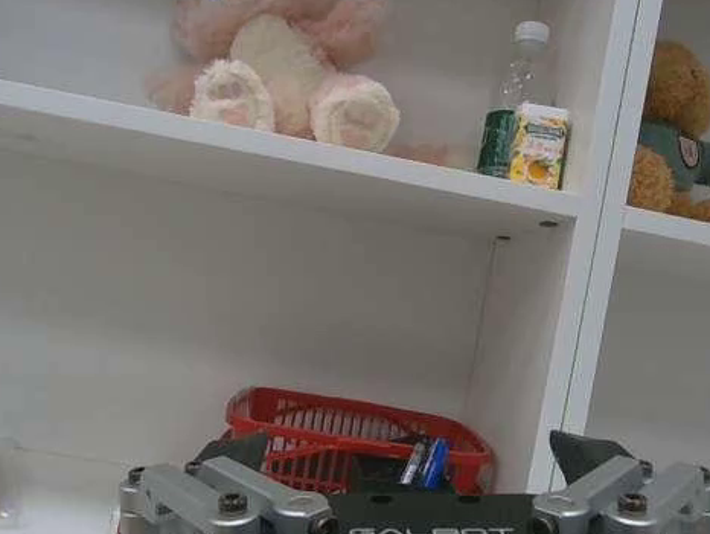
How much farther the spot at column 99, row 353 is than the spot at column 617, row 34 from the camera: 21 cm.
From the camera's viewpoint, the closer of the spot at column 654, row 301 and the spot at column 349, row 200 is the spot at column 349, row 200.
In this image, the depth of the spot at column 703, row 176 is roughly 64 cm.
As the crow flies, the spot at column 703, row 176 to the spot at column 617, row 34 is 25 cm.
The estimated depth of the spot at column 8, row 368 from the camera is 68 cm.
